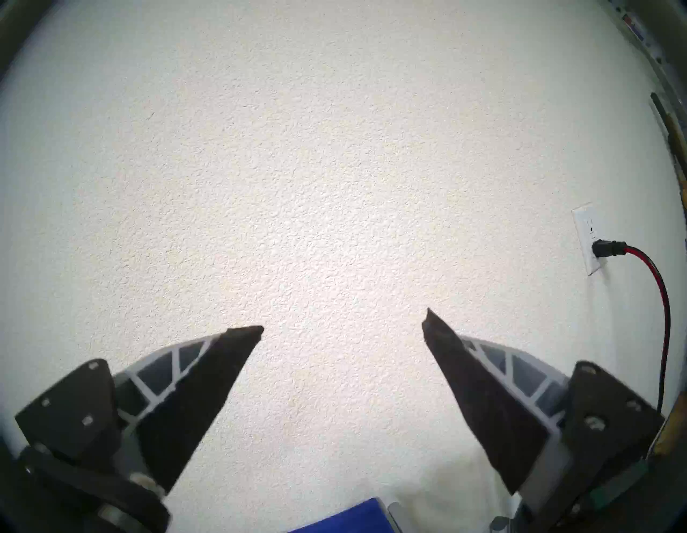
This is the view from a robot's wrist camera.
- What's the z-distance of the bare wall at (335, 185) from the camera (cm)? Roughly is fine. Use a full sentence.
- Seen from the camera, the bare wall at (335, 185) lies at a depth of 30 cm.
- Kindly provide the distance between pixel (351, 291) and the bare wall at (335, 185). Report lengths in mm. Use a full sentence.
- Between pixel (351, 291) and the bare wall at (335, 185), the distance is 123 mm.
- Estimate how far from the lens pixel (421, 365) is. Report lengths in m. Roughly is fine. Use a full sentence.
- The distance between the lens and pixel (421, 365) is 0.30 m.
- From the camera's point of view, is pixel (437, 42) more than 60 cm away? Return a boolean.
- False
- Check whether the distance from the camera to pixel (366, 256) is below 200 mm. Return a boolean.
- False
